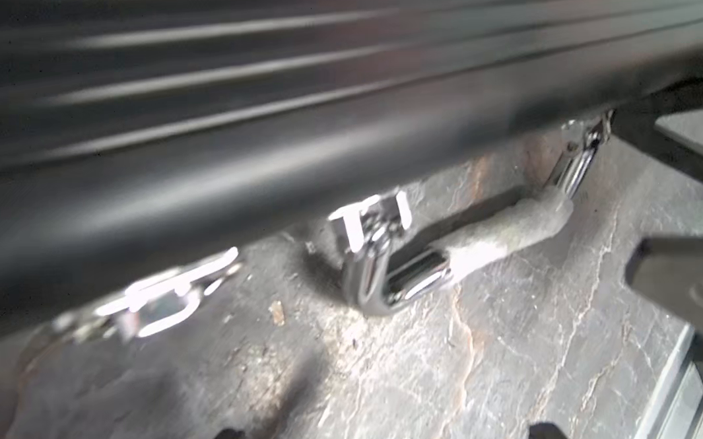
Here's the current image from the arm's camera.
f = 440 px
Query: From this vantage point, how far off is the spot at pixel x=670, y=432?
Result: 22.4cm.
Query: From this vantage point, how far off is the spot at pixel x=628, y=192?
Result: 21.1cm.
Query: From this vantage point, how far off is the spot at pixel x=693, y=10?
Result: 13.5cm.
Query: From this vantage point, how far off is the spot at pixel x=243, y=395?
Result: 11.8cm.
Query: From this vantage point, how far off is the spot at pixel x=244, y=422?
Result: 11.8cm.
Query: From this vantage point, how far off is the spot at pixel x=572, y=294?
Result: 18.7cm.
